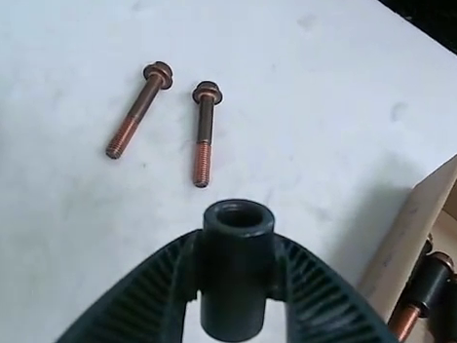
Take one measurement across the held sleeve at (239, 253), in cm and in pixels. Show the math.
True size ≈ 4.2 cm
Edges: (239, 199), (239, 342)
Size in the image = 342 − 199 = 143 px
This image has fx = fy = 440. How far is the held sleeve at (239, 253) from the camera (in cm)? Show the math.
Distance = focal length × true size / size in the image = 440 × 4.2 / 143 = 12.9 cm
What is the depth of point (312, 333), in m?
0.090
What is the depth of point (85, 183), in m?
0.254
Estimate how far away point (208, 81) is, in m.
0.302
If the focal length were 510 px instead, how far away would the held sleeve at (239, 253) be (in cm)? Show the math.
Distance = focal length × true size / size in the image = 510 × 4.2 / 143 = 15.0 cm
